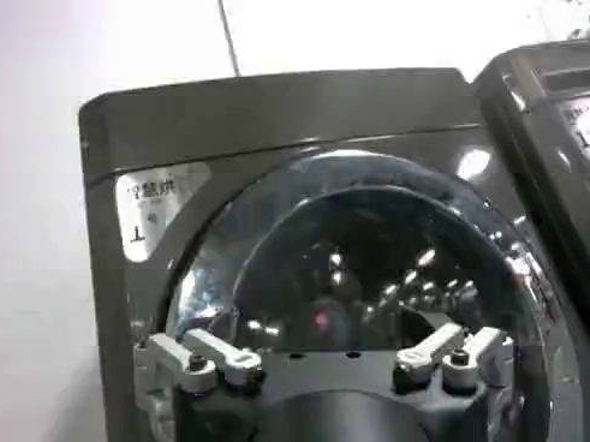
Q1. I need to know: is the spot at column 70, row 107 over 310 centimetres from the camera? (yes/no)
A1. No.

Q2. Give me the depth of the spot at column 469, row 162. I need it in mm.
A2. 654 millimetres.

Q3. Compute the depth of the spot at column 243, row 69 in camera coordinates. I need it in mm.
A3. 1643 millimetres.

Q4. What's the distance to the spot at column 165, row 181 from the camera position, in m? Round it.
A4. 0.54 metres.

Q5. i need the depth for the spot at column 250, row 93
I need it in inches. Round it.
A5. 25 inches.

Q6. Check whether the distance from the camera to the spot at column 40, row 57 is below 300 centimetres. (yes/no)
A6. Yes.

